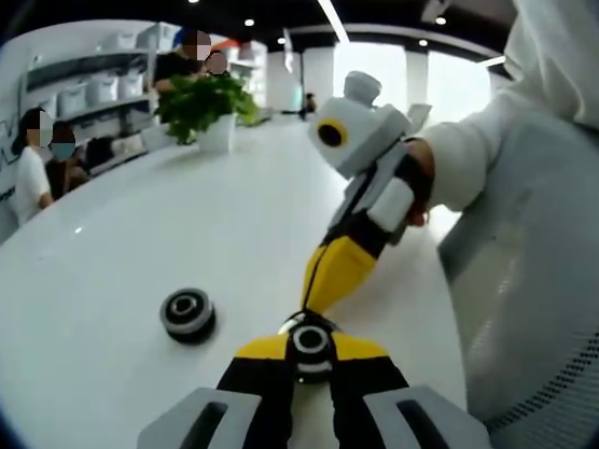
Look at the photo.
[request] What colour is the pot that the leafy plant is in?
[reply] White.
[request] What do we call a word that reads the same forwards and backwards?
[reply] A word that reads the same in both directions is called a palindrome.
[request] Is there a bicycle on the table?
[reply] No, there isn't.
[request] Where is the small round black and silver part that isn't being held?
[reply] It is on the white table, to the left of the gripper.
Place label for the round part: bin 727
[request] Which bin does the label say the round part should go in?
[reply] The round part should go in bin 727.
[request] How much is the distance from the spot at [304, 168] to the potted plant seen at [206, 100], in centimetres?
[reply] 40.7 cm
